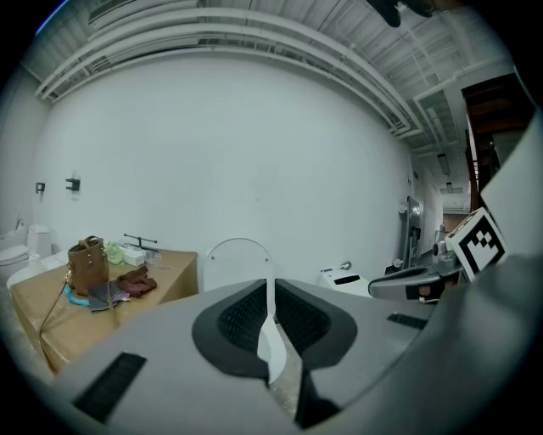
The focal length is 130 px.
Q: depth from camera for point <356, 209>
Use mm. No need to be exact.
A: 1138
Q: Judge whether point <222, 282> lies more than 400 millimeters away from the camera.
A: yes
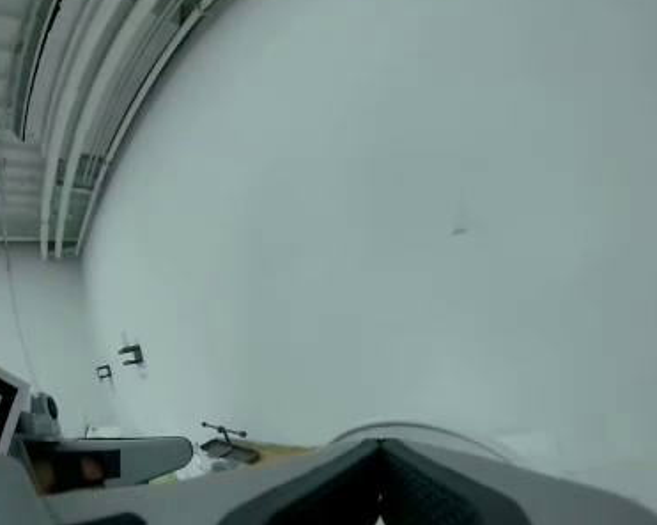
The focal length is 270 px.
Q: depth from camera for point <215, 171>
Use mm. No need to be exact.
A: 876
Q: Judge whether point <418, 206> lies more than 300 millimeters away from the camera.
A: yes
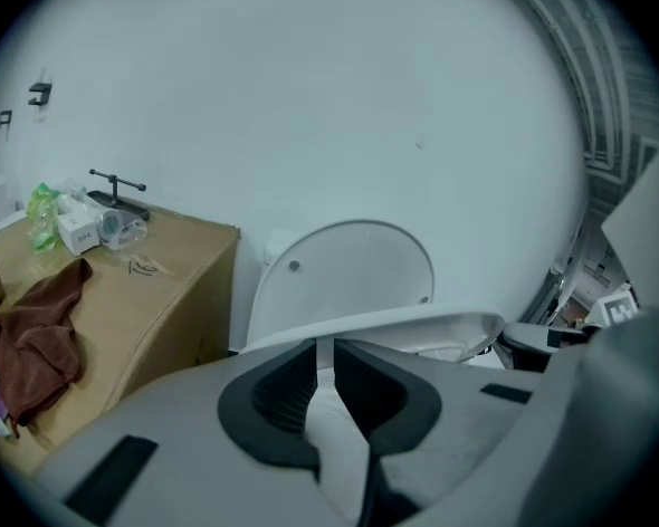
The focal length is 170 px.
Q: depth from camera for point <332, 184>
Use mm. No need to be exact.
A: 403
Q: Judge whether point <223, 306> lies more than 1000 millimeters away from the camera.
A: no
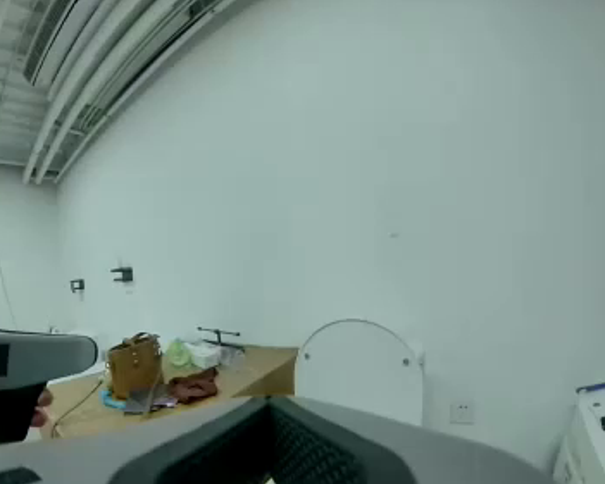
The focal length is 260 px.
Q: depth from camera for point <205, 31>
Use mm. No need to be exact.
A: 1360
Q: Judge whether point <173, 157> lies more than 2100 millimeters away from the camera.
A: no
